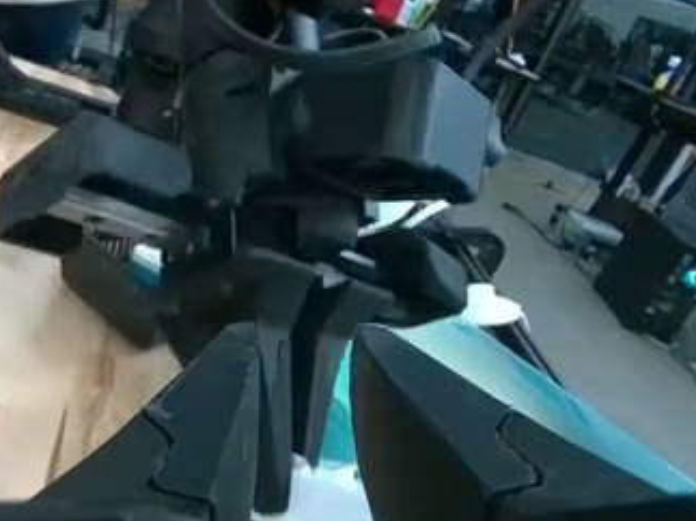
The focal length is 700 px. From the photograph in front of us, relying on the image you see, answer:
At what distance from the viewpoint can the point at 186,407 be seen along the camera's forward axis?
74 mm

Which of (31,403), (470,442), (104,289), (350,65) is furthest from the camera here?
(104,289)

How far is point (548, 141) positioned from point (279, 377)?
467.9 cm

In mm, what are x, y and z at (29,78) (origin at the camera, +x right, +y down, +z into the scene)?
(-340, -194, 704)

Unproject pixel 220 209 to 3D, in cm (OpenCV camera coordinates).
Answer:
(-4.1, -1.6, 22.0)

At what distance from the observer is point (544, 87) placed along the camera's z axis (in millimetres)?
4552

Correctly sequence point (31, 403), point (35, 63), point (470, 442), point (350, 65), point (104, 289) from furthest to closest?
point (35, 63)
point (104, 289)
point (31, 403)
point (350, 65)
point (470, 442)

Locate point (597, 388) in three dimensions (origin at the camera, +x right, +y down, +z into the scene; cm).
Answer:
(93.6, 48.6, 283.8)

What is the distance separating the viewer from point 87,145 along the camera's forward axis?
19.6 centimetres

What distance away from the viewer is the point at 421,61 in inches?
7.56

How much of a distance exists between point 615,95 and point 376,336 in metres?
4.664

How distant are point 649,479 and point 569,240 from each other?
3.957m

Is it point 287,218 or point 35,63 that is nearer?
point 287,218

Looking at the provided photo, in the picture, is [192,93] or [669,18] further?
[669,18]

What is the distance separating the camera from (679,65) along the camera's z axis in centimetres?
419.4

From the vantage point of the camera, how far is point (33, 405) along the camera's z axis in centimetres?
34.9

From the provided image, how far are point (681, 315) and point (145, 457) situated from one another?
12.594 ft

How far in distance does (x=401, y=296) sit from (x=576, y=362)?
2.897 metres

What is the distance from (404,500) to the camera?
0.086 m

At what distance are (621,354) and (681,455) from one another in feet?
2.215

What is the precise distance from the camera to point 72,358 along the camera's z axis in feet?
1.290

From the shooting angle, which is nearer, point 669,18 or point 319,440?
point 319,440

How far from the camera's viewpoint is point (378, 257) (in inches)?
8.73
